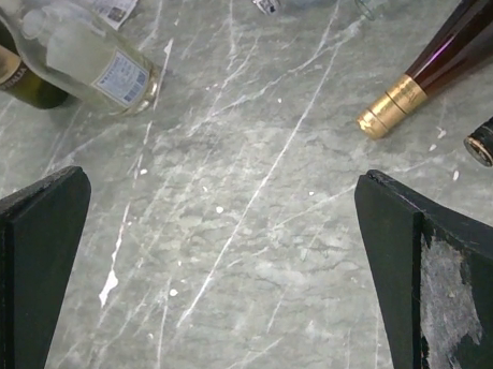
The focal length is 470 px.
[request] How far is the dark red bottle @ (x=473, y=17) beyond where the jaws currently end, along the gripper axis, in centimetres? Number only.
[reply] 24.0
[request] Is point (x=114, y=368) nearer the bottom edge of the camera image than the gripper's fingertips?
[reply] yes
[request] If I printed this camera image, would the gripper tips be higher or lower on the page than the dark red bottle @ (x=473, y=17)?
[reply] lower
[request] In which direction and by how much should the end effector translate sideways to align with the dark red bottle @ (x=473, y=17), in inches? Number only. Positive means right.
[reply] 8.0
